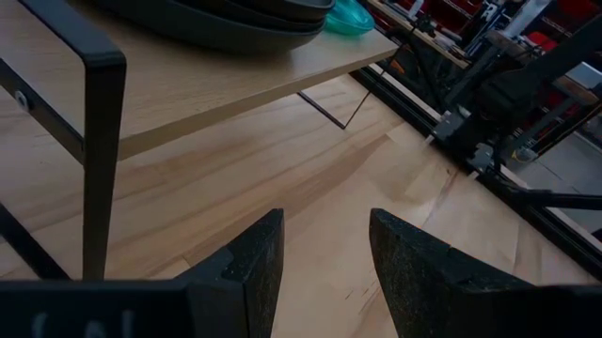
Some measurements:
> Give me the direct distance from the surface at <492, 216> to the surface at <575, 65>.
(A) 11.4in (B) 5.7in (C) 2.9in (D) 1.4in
(A)
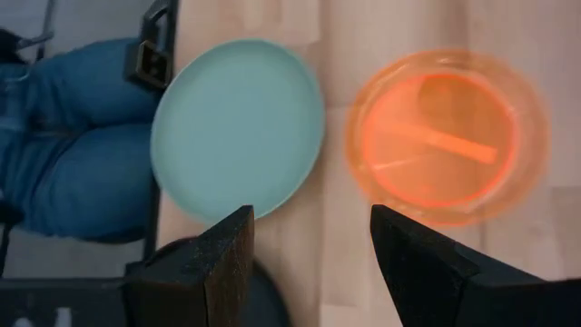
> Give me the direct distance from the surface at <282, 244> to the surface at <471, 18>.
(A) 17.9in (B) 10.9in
(B)
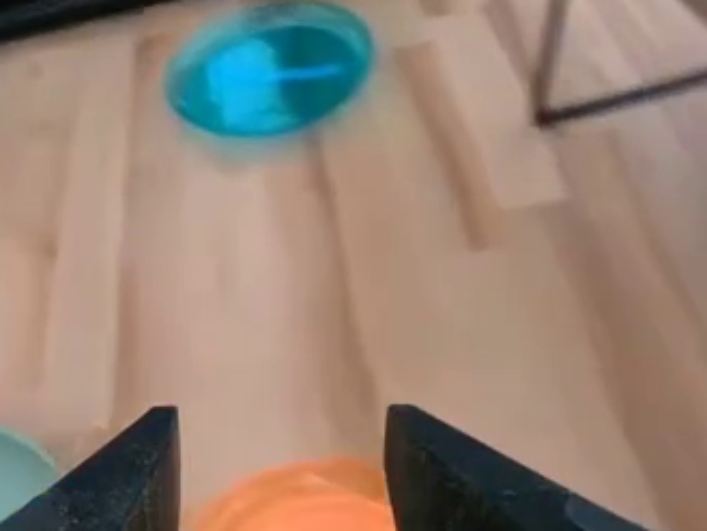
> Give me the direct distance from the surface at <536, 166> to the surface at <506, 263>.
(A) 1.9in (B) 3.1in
(B)
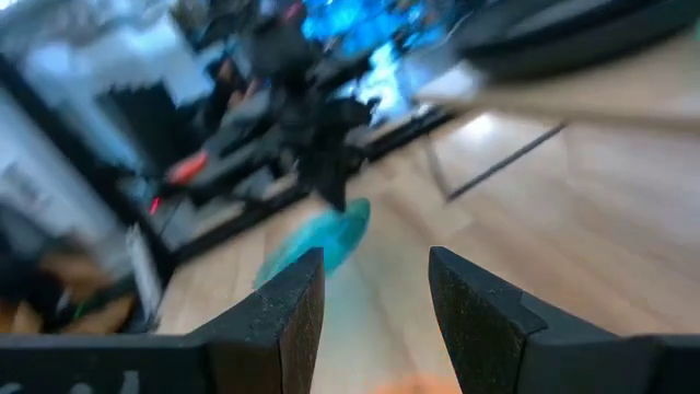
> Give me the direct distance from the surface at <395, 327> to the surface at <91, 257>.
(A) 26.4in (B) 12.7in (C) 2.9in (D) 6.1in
(A)
